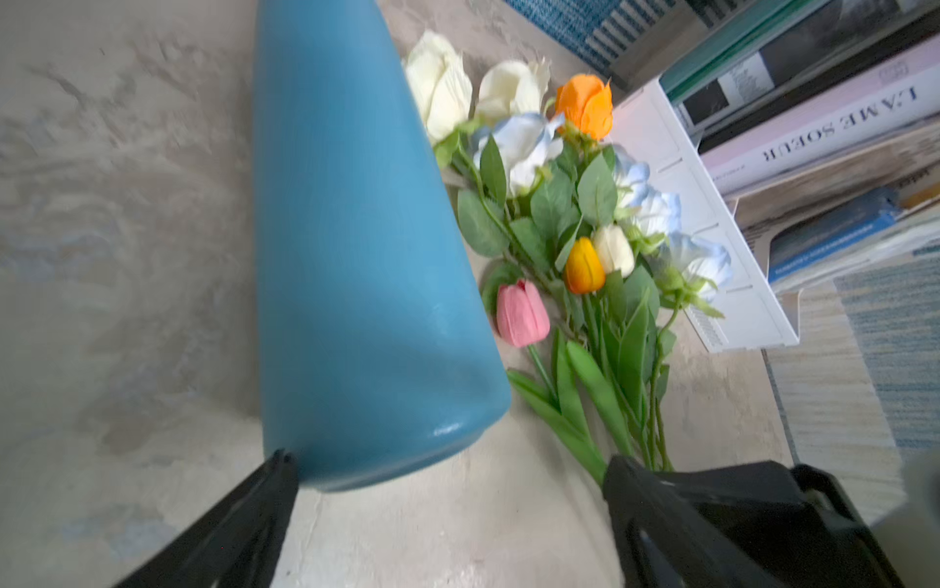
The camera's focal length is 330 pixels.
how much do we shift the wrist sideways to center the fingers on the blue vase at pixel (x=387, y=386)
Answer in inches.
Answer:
left: 0.8 inches
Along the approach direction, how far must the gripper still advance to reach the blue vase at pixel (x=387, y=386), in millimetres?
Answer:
~12 millimetres
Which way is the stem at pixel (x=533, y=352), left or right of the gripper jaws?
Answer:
right
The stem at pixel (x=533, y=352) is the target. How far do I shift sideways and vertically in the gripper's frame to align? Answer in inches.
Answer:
right: 2.3 inches, down: 2.5 inches
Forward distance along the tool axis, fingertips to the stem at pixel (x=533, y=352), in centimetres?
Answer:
~13.6 centimetres
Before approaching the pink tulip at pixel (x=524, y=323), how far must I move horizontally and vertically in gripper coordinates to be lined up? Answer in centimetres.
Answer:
right: 4.8 centimetres, down: 3.7 centimetres
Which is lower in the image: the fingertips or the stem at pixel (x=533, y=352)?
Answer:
the fingertips
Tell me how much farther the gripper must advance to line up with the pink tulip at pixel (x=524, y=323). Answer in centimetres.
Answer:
~13.0 centimetres
